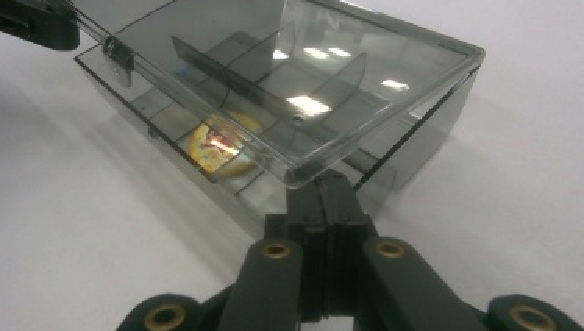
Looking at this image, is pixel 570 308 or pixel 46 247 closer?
pixel 570 308

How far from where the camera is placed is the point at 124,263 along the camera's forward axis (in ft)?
0.529

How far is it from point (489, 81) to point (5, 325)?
0.941ft

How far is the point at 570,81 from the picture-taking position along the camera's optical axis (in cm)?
20.6

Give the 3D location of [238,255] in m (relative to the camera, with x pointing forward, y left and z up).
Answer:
(0.158, 0.025, -0.042)

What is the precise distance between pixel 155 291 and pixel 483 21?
0.277 m

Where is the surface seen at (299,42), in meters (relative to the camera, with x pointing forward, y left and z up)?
(0.233, -0.004, 0.084)

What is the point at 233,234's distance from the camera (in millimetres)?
165

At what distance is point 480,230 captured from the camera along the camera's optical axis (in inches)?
6.07

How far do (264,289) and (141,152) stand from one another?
0.174 meters

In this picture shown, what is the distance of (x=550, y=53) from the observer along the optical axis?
222 millimetres

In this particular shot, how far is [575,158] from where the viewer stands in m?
0.173

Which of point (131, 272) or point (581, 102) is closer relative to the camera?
point (131, 272)

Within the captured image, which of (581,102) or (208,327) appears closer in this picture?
(208,327)

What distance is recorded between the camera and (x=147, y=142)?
20.9 cm

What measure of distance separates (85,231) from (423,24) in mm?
262

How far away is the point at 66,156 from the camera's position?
0.685 feet

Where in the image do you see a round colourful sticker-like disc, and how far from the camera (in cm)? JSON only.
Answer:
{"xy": [217, 149], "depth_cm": 18.8}
